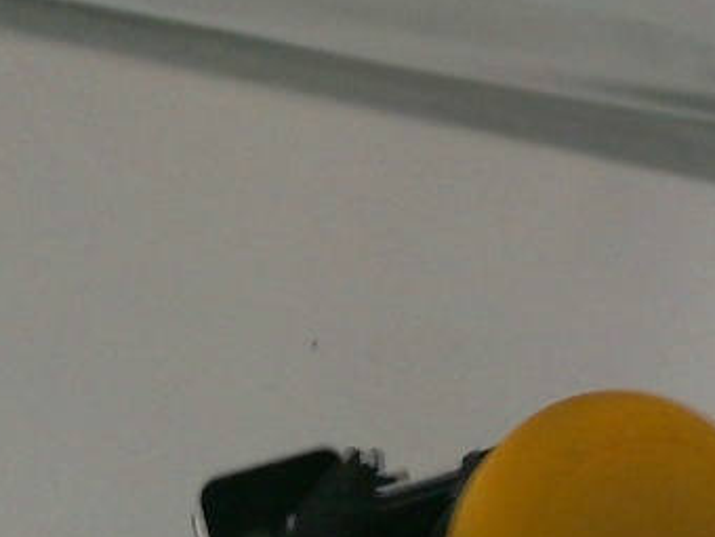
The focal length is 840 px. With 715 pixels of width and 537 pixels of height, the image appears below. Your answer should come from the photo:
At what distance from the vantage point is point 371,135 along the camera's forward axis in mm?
822

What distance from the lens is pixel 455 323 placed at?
786mm

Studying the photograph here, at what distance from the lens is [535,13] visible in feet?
2.289

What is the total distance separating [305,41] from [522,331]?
35.0 cm

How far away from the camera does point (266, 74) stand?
840 millimetres

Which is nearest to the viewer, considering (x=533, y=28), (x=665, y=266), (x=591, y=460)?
(x=591, y=460)

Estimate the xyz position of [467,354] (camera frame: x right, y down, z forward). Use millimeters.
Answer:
(104, 81, 781)

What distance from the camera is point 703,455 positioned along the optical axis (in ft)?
0.266

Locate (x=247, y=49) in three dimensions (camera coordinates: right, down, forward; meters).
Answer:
(-0.107, -0.216, 0.846)

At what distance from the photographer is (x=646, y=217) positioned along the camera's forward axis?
0.789 m

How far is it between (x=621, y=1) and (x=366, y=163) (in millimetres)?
283

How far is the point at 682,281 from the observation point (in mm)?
777

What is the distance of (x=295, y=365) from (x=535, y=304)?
0.762 feet

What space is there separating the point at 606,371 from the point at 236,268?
1.192 ft

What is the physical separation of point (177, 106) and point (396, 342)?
0.315m

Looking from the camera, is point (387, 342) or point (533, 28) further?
point (387, 342)

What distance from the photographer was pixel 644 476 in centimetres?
7.9

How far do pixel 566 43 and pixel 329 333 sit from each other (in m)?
0.344

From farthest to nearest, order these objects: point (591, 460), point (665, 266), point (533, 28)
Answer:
1. point (665, 266)
2. point (533, 28)
3. point (591, 460)

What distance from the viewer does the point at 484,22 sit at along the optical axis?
2.393 feet

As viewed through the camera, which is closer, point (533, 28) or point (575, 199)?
point (533, 28)

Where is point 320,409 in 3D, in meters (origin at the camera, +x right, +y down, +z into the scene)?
(-0.032, 0.130, 0.784)

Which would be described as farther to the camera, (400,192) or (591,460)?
(400,192)
